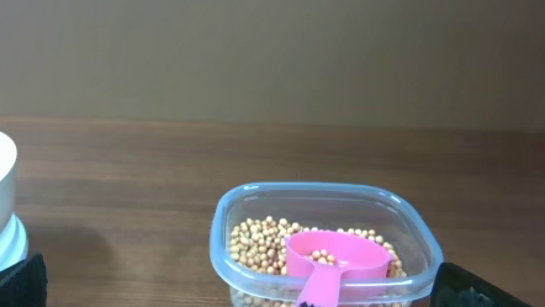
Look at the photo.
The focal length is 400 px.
farther one between point (456, 280) and point (222, 217): Point (222, 217).
Euclidean distance point (456, 280) to point (416, 139): 567mm.
point (139, 273) depth from viewpoint: 341mm.
point (416, 139) depth: 626mm.
distance camera to point (259, 206): 343mm.
